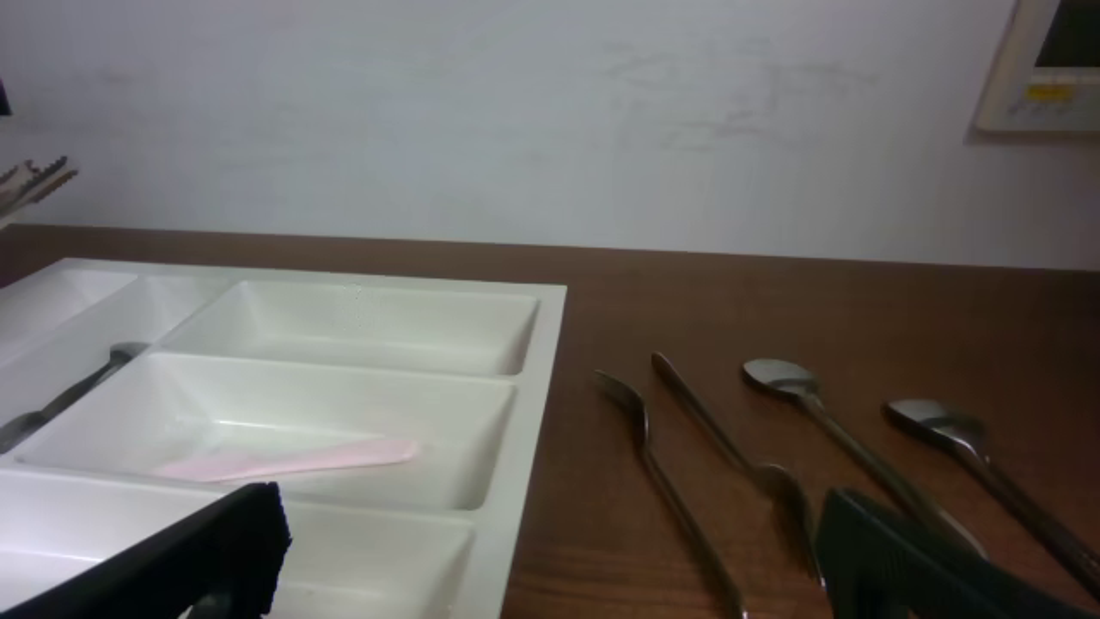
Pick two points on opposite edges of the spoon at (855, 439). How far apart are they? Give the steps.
Physical size ≈ 16.8 cm
Endpoints: (759, 359), (974, 538)
Apparent size = √((974 - 759)² + (538 - 359)²) = 280 px
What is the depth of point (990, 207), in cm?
54.1
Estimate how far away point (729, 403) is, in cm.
38.7
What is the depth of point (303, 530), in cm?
25.0
